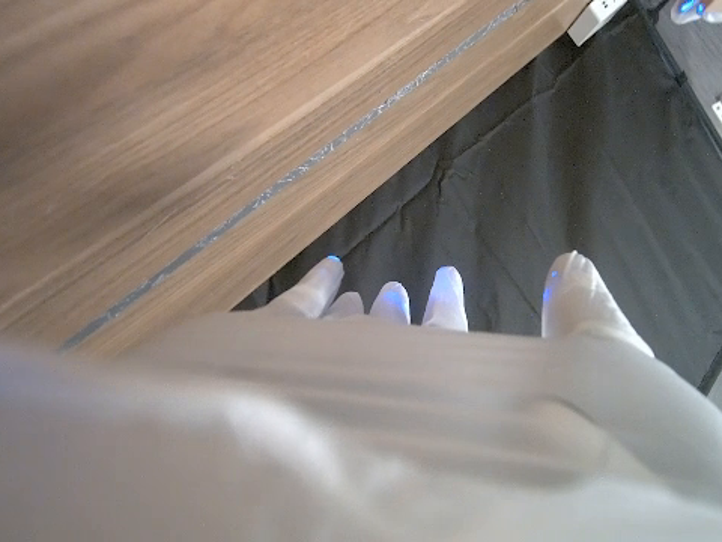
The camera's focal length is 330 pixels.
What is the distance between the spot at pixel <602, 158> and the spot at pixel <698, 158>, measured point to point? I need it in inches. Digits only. 12.9
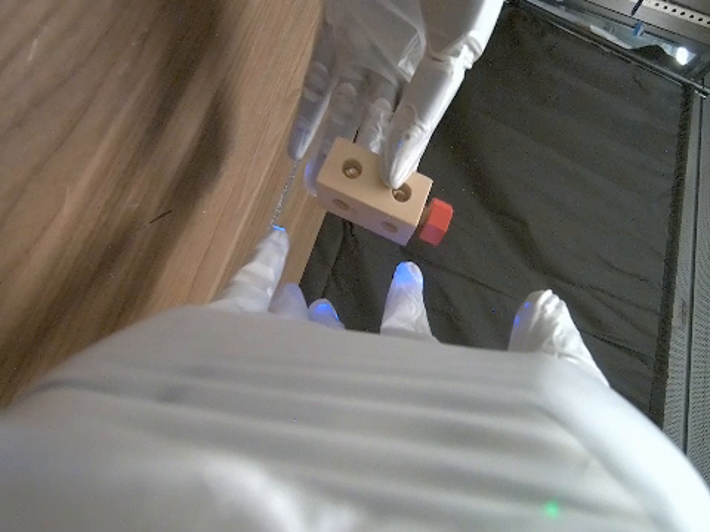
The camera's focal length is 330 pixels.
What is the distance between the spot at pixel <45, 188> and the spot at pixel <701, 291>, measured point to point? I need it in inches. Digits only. 73.3
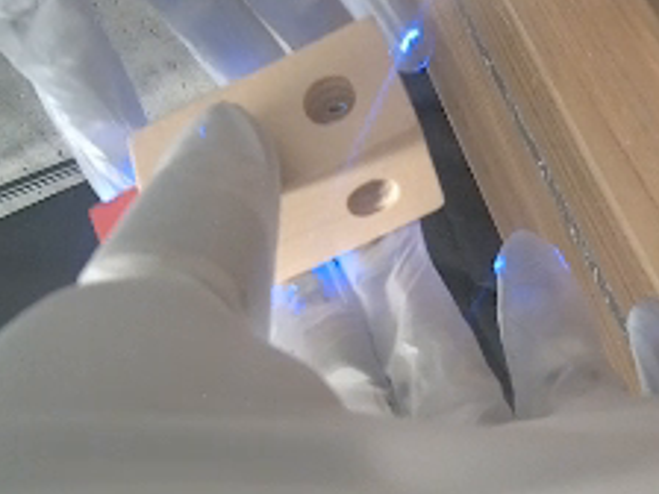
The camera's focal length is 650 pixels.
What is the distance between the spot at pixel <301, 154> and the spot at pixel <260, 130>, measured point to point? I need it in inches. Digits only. 0.5
